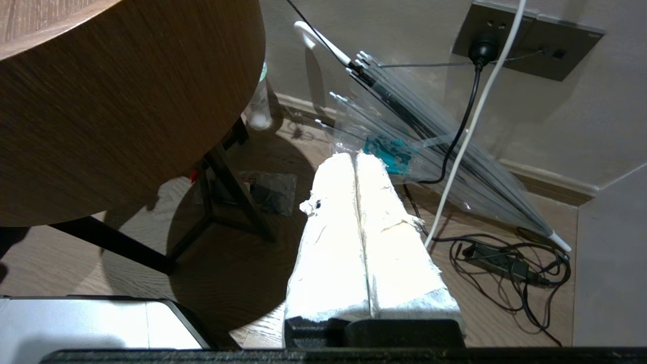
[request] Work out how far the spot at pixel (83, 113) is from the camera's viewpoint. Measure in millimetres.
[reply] 204
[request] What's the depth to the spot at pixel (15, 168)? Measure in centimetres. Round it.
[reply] 21
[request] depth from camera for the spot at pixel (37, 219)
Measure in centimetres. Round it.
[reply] 27
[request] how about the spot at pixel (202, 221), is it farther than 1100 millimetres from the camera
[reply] No.
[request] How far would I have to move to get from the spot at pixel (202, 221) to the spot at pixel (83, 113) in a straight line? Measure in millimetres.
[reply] 539
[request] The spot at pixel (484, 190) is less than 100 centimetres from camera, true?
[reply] Yes.
